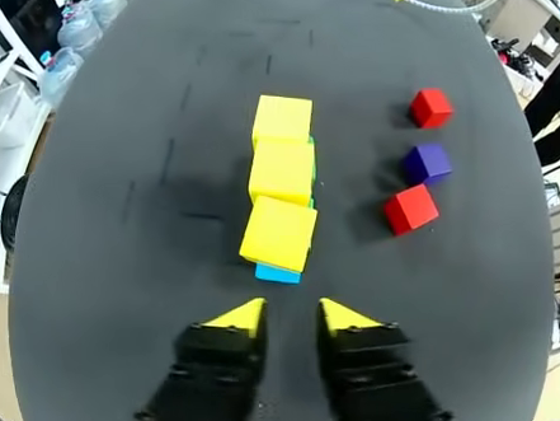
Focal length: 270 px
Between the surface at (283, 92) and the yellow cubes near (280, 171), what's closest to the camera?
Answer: the yellow cubes near (280, 171)
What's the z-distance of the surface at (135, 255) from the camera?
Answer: roughly 208 millimeters
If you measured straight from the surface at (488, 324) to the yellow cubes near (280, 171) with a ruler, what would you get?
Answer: roughly 252 millimeters
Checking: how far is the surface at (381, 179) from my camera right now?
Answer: roughly 229 millimeters
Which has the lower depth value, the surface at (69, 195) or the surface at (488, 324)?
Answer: the surface at (488, 324)
